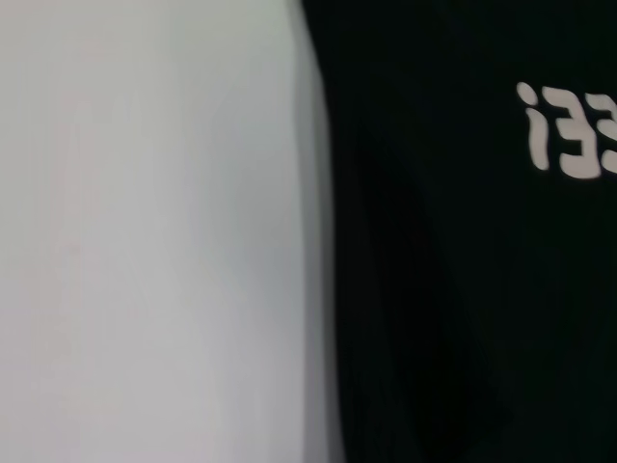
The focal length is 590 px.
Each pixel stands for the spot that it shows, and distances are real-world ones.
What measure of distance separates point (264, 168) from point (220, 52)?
0.047 m

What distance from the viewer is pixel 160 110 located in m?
0.200

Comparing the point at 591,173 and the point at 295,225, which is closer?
the point at 295,225

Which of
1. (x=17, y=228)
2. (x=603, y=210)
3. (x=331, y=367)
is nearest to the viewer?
(x=17, y=228)

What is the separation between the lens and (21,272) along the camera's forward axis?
0.162 meters

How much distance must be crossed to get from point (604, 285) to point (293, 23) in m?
0.199

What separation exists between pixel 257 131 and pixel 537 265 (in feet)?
0.482

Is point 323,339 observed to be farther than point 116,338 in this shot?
Yes

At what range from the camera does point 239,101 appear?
21.8cm

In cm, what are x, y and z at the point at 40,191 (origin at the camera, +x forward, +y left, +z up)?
(17.1, 7.5, 1.2)

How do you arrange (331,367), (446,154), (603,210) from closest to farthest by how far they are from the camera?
1. (331,367)
2. (446,154)
3. (603,210)

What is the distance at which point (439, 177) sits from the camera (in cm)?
25.1

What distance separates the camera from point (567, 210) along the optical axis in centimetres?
30.1

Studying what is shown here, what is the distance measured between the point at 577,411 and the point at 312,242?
14.3 cm

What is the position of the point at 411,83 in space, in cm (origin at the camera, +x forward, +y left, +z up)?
(26.3, -4.9, 6.8)

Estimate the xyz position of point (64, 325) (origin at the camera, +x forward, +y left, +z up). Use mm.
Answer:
(163, 65, -25)

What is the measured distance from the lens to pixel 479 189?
0.879ft

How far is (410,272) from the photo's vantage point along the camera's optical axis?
0.715 ft

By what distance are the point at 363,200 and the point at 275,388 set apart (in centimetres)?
7.8

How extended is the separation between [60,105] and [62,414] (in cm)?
9.1

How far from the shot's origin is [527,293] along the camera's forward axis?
0.865 feet

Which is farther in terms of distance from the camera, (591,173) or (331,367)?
(591,173)

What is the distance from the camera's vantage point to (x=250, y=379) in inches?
7.35
